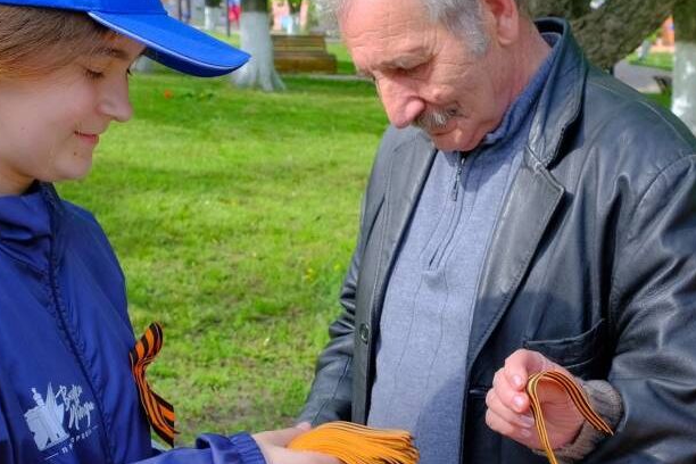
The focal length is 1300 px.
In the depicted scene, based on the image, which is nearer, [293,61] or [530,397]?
[530,397]

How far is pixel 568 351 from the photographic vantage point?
92.8 inches

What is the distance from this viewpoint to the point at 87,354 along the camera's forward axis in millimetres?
1857

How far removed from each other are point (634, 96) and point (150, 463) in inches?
52.2

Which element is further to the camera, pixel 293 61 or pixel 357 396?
pixel 293 61

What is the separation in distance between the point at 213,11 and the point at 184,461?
5488cm

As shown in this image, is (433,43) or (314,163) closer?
(433,43)

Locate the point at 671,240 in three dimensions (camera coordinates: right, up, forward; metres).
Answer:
(0.57, -0.01, 2.29)

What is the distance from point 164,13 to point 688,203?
3.23 ft

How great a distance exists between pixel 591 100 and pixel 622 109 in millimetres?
72

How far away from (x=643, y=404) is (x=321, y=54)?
29.7 meters

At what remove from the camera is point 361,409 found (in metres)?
2.72

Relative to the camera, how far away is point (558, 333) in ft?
7.81

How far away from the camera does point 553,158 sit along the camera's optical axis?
2447mm

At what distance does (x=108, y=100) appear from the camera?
1.92 metres

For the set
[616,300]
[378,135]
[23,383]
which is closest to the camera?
[23,383]

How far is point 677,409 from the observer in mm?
2220

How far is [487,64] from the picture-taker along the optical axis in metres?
2.49

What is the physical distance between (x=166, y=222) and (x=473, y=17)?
7152 mm

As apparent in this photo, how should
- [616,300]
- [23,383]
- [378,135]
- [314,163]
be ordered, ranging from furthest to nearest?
[378,135]
[314,163]
[616,300]
[23,383]

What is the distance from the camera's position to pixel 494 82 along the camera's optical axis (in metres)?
2.52

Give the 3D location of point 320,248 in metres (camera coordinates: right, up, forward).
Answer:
(-0.19, -0.12, 9.03)

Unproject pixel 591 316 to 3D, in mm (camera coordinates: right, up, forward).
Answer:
(450, -156, 2374)
